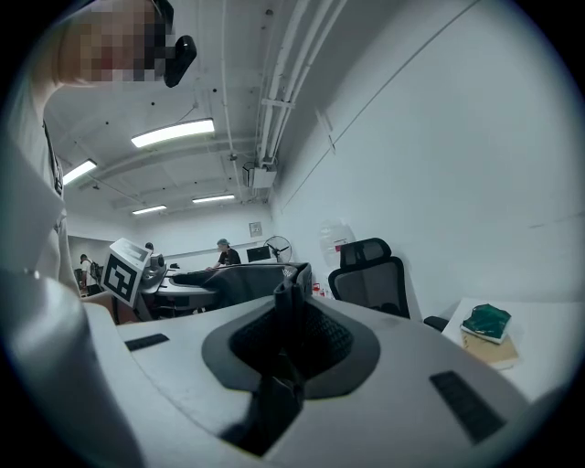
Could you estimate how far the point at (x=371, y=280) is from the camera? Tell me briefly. Approximately 0.83 meters.
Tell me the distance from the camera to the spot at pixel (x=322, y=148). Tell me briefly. I'd say 1.51 meters.
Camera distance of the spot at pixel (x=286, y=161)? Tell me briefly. Depth: 2.85 meters.
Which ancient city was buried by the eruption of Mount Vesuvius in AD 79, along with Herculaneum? Pompeii
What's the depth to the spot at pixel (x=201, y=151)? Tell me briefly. It's about 2.39 meters away.
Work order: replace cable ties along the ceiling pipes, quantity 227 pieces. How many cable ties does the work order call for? The work order calls for 227 pieces.
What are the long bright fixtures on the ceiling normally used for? Lighting the room
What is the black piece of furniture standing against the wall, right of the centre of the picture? An office chair
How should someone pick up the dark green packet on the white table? Grip it gently by its sides, without squeezing hard
